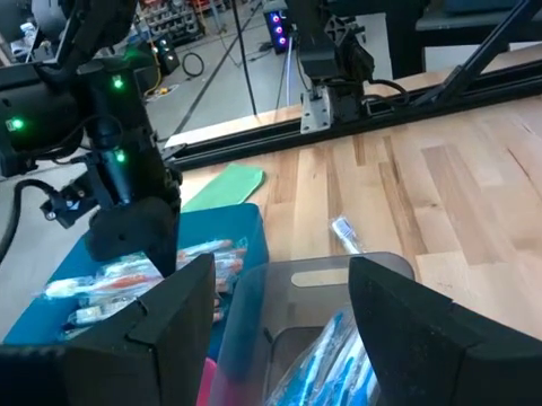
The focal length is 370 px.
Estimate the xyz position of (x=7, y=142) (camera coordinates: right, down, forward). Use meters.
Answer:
(-0.177, -0.041, 0.234)

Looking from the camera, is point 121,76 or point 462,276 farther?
point 462,276

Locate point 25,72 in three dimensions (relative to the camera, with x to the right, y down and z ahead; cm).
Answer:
(-17.7, -9.4, 25.1)

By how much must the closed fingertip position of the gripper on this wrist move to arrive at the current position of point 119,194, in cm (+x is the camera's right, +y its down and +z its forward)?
(-13.4, -2.7, 19.7)

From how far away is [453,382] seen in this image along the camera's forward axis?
62mm

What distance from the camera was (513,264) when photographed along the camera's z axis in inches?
13.41

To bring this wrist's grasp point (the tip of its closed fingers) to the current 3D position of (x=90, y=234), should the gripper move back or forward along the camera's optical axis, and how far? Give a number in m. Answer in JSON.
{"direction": "forward", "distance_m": 0.152}

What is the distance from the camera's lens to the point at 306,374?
26.2 centimetres

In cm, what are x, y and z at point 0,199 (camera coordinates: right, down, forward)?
(-251.4, -3.7, 322.4)

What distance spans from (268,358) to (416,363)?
281 mm

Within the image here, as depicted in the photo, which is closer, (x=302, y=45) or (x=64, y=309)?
(x=64, y=309)

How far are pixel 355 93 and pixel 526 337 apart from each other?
567 millimetres

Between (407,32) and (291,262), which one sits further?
(407,32)

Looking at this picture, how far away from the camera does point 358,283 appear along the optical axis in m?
0.099

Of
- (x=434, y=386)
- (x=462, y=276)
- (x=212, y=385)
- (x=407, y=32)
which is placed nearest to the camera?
(x=434, y=386)

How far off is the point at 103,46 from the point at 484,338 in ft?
0.970

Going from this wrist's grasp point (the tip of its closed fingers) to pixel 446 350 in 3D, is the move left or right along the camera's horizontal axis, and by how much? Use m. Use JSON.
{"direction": "right", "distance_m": 0.026}

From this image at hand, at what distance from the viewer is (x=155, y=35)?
15.084 feet

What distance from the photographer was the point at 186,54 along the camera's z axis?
16.355ft

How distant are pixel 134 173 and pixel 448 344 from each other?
0.287 metres

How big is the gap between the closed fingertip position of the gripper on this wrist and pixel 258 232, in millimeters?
283

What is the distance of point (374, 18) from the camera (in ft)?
2.740

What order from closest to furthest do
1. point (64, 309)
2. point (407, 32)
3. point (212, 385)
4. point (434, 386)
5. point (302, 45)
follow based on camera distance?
1. point (434, 386)
2. point (212, 385)
3. point (64, 309)
4. point (302, 45)
5. point (407, 32)

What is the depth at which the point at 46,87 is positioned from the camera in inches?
10.08

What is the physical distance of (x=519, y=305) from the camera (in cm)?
30.9

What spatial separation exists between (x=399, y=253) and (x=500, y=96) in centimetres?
33.1

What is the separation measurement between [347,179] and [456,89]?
22.0cm
